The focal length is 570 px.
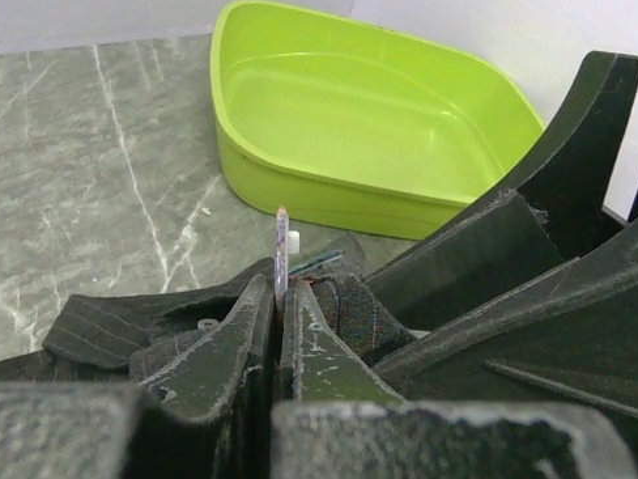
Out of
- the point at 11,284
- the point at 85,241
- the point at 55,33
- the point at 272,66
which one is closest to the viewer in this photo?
the point at 11,284

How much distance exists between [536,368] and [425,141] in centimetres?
55.0

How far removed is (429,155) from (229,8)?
0.272 metres

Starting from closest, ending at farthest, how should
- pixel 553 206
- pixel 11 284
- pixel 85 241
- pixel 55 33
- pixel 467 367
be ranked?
pixel 467 367, pixel 553 206, pixel 11 284, pixel 85 241, pixel 55 33

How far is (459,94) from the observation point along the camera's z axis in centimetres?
68.8

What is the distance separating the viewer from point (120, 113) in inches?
20.81

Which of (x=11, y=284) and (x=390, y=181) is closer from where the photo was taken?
(x=11, y=284)

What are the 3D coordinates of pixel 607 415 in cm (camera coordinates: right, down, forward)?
(7.0, 4.2, 13.8)

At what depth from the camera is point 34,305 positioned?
374 millimetres

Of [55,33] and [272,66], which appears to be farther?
[272,66]

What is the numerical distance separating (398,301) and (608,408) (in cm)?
7.1

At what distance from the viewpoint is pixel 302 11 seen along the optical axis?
60.8 cm

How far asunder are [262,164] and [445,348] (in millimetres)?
318

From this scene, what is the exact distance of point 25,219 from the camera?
416mm

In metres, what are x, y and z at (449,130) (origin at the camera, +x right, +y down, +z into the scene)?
(0.159, -0.134, 0.689)

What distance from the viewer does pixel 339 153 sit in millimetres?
595

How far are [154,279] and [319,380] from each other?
14.05 inches

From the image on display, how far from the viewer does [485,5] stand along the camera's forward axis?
664mm

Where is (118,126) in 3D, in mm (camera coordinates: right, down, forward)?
(-186, -105, 515)

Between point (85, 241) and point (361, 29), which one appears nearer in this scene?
point (85, 241)

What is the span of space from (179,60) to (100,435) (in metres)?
0.636

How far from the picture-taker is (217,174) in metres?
0.514

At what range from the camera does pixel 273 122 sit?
59.2 cm
